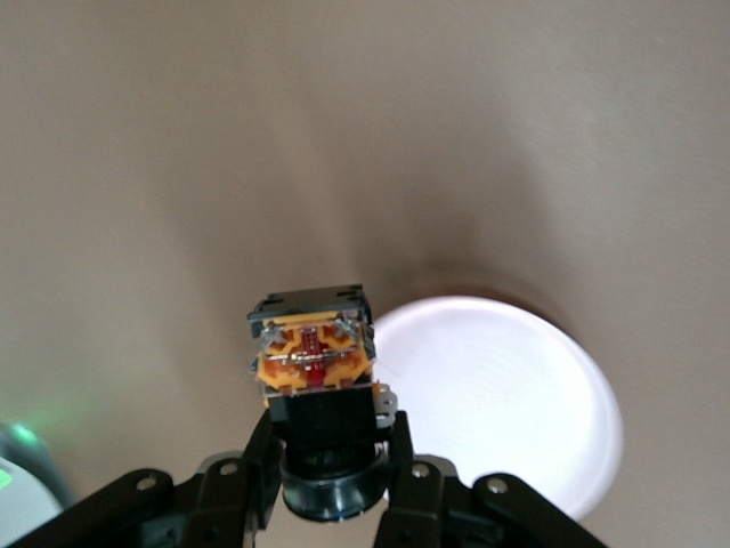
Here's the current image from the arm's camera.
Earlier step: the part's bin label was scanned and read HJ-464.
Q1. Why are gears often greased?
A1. Grease reduces friction and wear between the teeth as they mesh.

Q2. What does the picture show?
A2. A black two-fingered gripper holds a small black and orange part with a clear window above a plain beige surface, with a round white object behind it and a green glow at the lower left.

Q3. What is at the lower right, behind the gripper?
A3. A round white dish-like object

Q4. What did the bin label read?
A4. HJ-464

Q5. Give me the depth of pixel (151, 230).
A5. 36 cm

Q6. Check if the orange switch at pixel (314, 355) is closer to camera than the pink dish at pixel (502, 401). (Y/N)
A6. Y

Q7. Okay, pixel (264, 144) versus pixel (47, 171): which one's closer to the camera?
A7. pixel (264, 144)

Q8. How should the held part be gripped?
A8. Hold it gently by its sides so the clear casing and small metal parts aren't crushed or bent.

